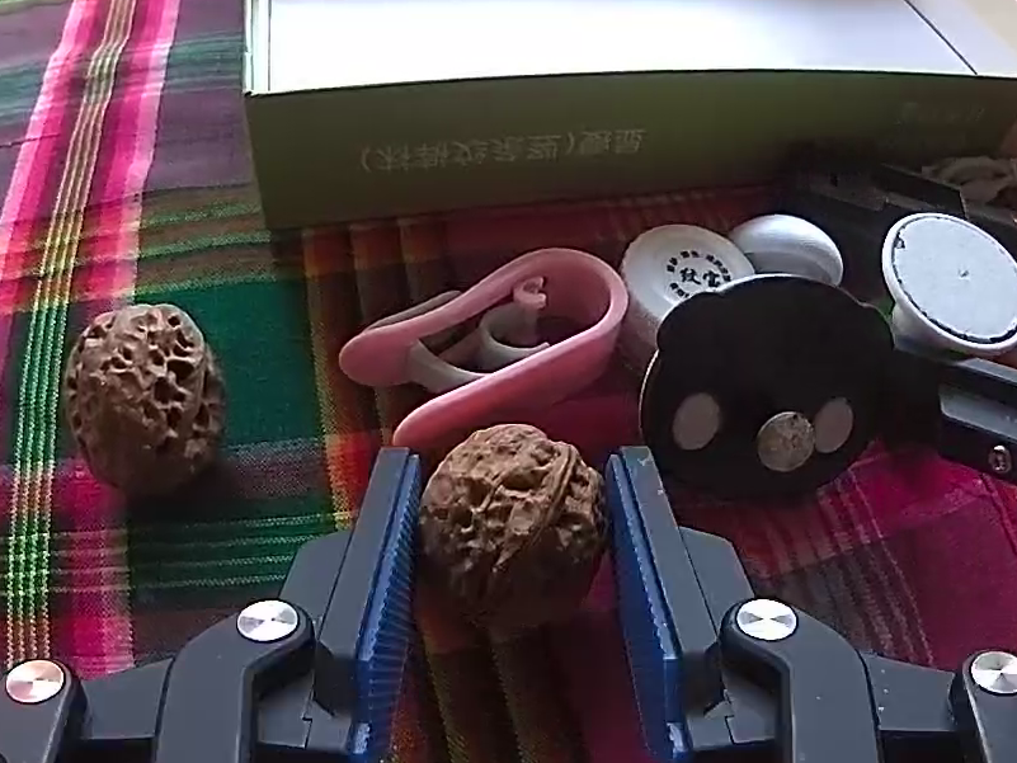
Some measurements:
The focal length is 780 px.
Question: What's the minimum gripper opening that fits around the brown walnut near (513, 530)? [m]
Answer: 0.026

